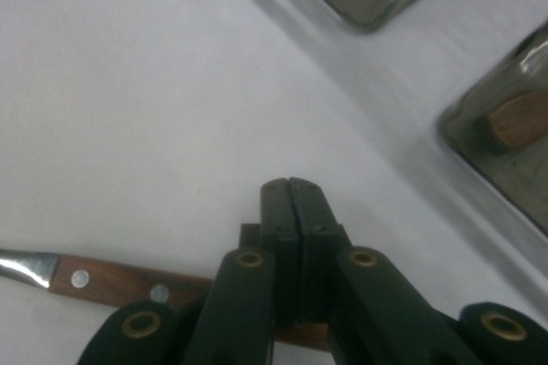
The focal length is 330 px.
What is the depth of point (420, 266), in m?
0.12
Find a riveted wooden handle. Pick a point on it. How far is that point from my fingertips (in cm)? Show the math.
Where the fingertips would meet: pixel (284, 202), depth ≈ 11.2 cm
Riveted wooden handle: pixel (528, 116), depth ≈ 9.6 cm
Ahead = object depth − fingertip depth = 9.6 − 11.2 = -1.6 cm
Right of the fingertips ≈ 7.0 cm
Down from the fingertips ≈ -2.6 cm
Total distance = √(ahead² + right² + down²) = √((-1.6)² + 7.0² + (-2.6)²) = 7.6 cm
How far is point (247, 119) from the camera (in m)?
0.13
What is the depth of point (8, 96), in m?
0.14
